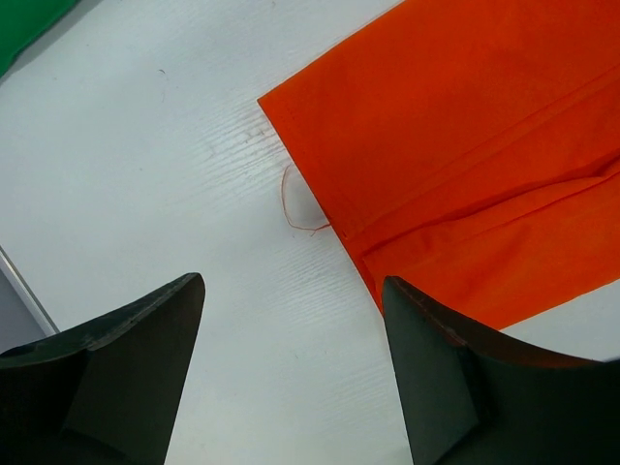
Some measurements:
Estimate how far from the lens the surface at (469, 132) is. Use centimeters. No need to be exact.

26

What distance is there between the surface at (469, 132) and the surface at (543, 138) in centimeters? No need to be exact.

5

Compute the depth of the surface at (604, 71) in camera coordinates. Use centimeters. No need to be exact.

25

What depth does the camera see the surface at (221, 292) at in centimeters? No need to be exact.

31

Not the pixel distance, the real one: how far is the surface at (221, 292) from the surface at (604, 357) in centimeters? No need to be exact.

31

Please tell me the depth of the surface at (604, 357) as seen from the camera. Use centimeters. No need to be exact.

30

Length of the straight line joining the surface at (419, 207) and the surface at (604, 71) in centimeters? No need to be exact.

15

what depth is the surface at (419, 207) at
Use centimeters. No need to be exact.

28

